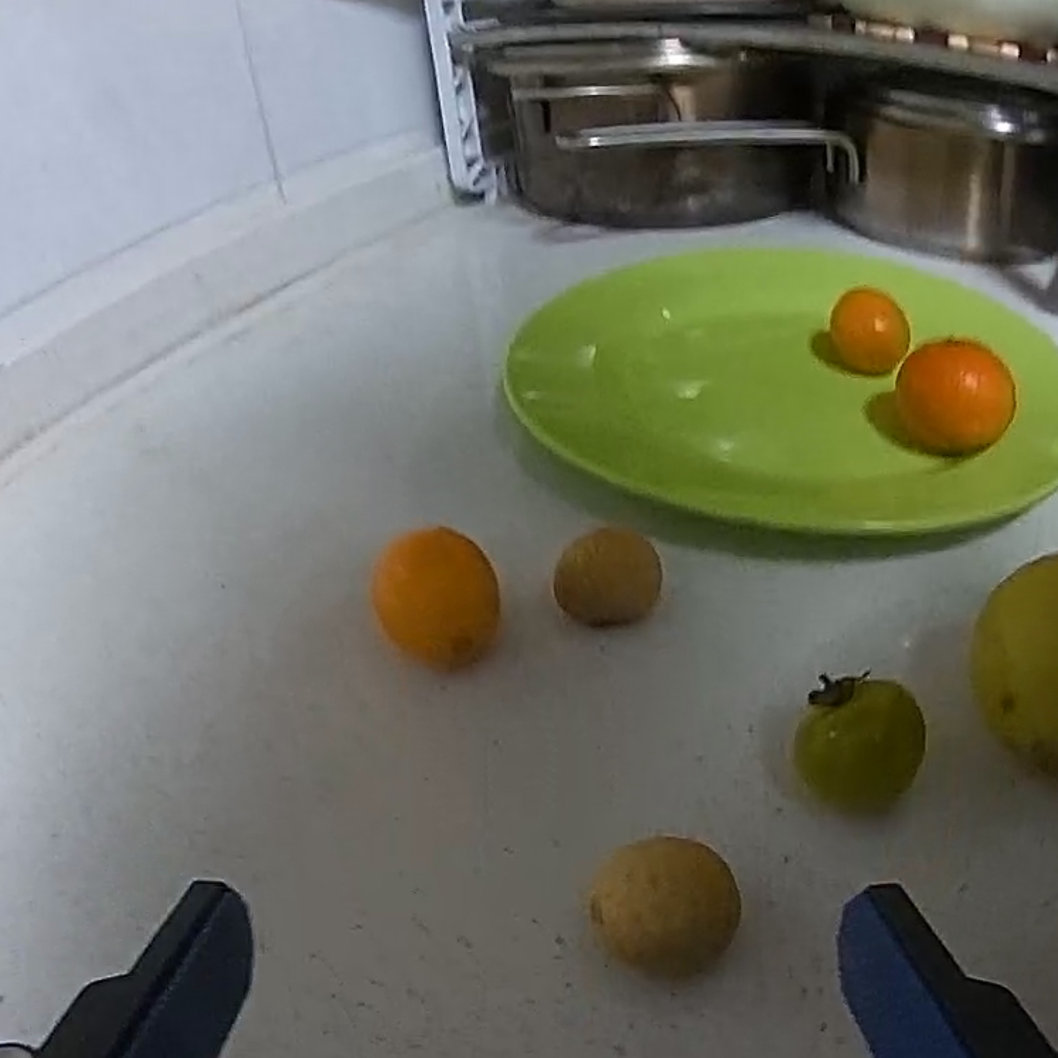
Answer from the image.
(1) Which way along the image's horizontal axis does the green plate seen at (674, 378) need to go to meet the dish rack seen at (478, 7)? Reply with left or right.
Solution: left
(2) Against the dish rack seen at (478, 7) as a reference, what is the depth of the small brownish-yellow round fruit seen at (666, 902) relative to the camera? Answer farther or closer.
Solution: closer
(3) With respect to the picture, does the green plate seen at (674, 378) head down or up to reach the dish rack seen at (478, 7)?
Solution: up
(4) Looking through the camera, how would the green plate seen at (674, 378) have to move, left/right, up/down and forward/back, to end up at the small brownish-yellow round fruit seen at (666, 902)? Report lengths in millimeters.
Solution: left: 28 / down: 149 / back: 167
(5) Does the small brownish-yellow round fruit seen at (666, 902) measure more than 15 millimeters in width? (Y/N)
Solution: Y
